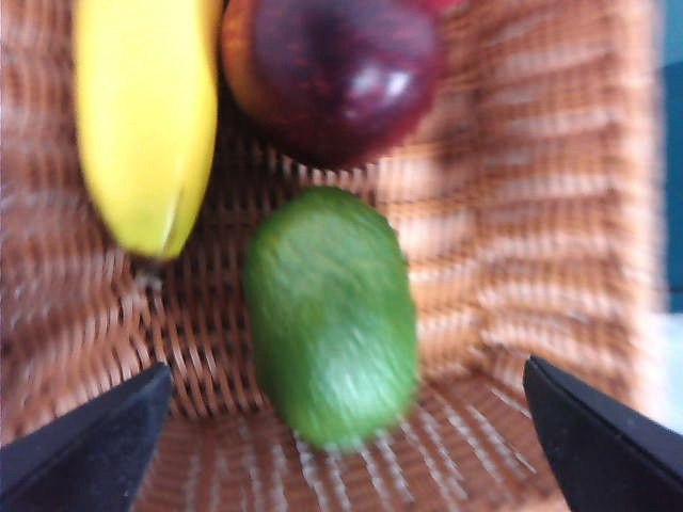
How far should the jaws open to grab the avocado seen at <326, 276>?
Around 5.0 cm
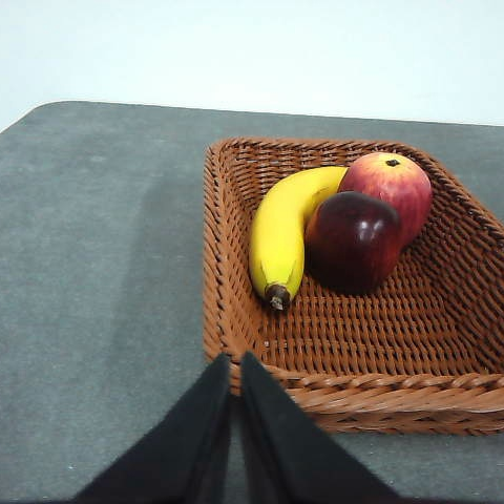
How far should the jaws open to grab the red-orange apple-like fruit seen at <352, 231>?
Around 6.2 cm
